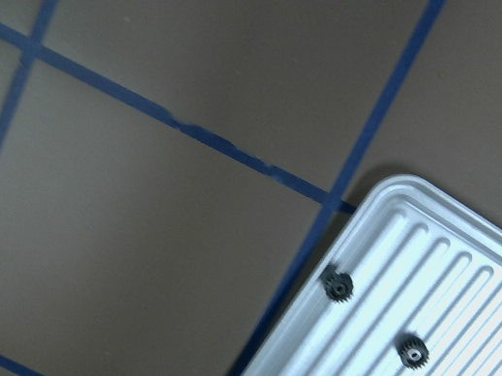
required jaw opening for the small black gear seen at column 337, row 284:
2.8 centimetres
